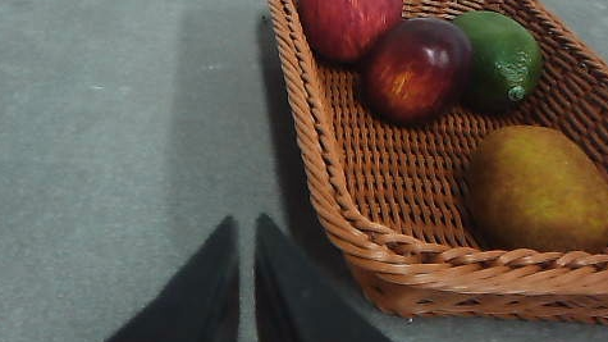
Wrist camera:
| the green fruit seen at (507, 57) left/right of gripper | Right |
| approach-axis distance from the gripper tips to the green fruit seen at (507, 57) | 0.229 m |
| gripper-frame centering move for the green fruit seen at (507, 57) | 0.154 m right, 0.031 m down |
